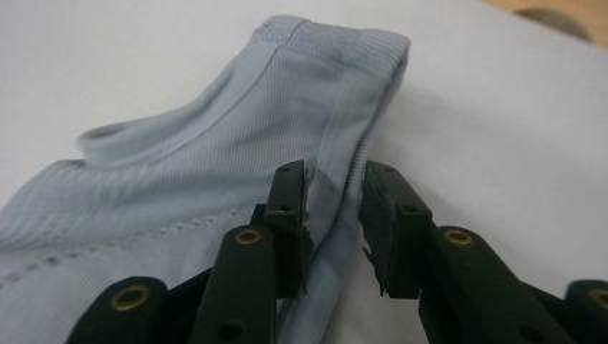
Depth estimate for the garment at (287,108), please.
4.6 in

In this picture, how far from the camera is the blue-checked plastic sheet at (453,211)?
I can't find the blue-checked plastic sheet in this picture.

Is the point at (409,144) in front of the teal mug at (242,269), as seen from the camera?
This image doesn't seem to have a teal mug in it.

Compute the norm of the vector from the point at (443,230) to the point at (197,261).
2.9 in

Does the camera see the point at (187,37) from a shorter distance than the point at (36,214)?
no

